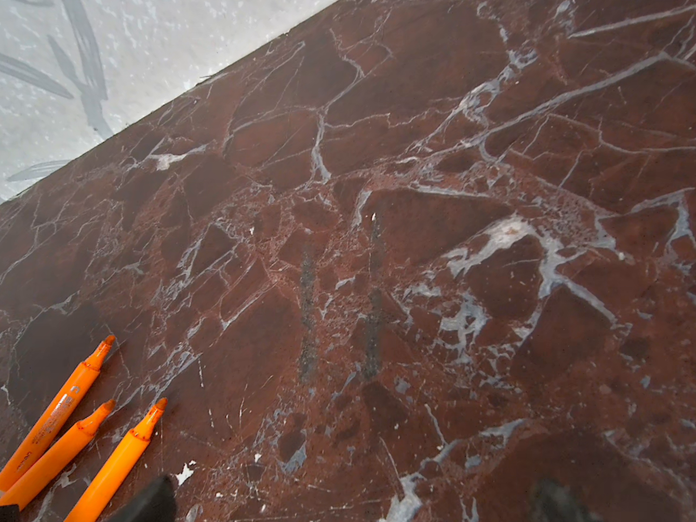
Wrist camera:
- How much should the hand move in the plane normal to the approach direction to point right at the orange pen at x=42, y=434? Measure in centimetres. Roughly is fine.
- It's 22 centimetres to the left and 12 centimetres down in the gripper's frame.
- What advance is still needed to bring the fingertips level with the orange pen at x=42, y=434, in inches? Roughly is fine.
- Roughly 5 inches.
